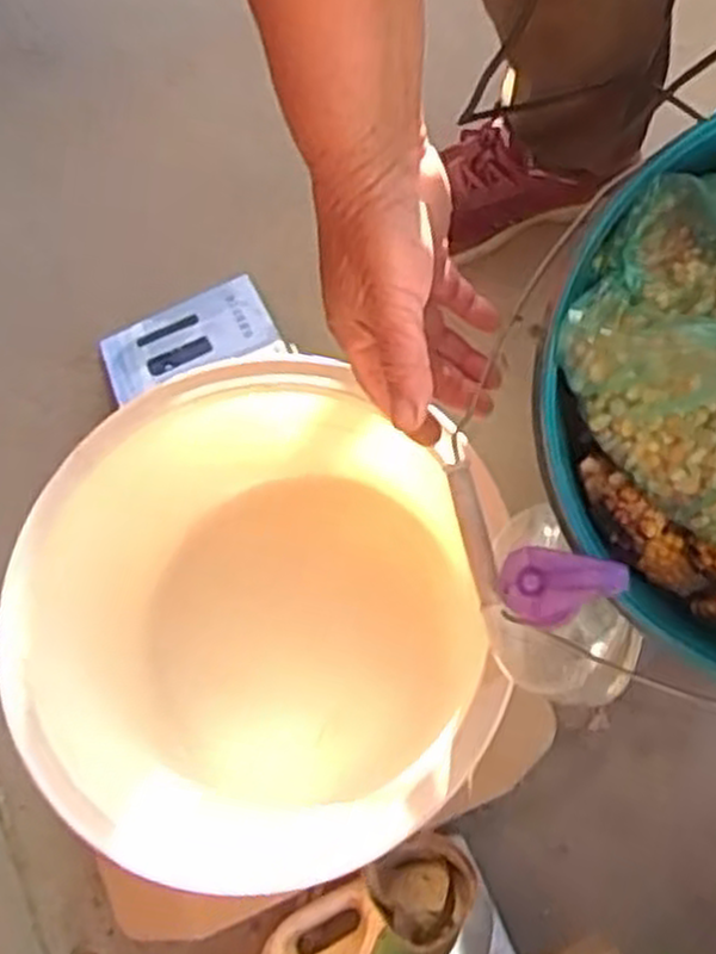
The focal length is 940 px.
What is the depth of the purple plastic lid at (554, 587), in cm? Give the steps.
Edge pixels: (500, 568), (625, 589)
Physical span ≈ 5.4 cm
Apparent span = √((625 - 500)² + (589 - 568)²) = 127 px
Distance = focal length · physical span / apparent span = 940 · 5.4 / 127 = 40.0 cm
